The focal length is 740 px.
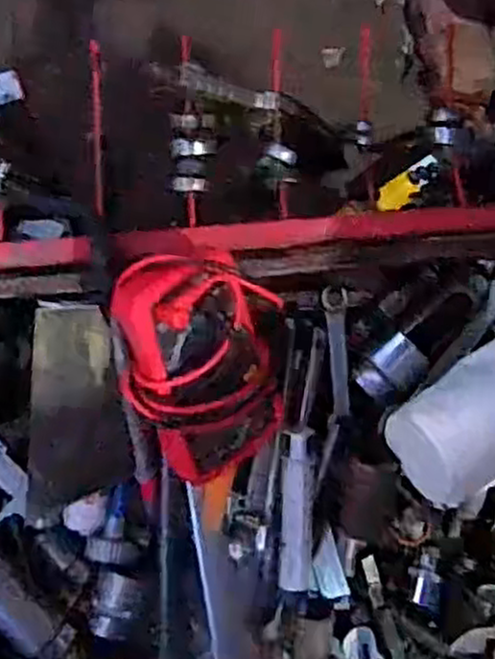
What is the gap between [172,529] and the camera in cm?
50.2

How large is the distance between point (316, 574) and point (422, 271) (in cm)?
21.4

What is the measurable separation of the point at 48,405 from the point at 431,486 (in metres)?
0.227

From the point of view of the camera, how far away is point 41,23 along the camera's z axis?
1205 mm

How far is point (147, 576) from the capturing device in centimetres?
50.8

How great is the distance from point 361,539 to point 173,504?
0.421 feet

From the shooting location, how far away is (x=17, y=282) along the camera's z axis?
1.505 feet

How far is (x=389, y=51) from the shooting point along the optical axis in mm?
1202

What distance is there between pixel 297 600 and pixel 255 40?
1.049 meters

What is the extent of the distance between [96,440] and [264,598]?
15.8 cm

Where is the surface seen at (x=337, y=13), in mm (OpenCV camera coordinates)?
(158, -556, 1240)

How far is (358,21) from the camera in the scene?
1.233 m

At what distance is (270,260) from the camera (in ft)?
1.486

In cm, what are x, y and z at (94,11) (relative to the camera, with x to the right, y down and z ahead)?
(-26.1, -54.3, 121.8)

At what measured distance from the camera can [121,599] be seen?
0.513 metres

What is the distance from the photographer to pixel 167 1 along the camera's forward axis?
1239mm

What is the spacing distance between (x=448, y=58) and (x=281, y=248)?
2.839ft

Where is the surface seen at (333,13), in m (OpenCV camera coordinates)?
(0.151, -0.556, 1.241)
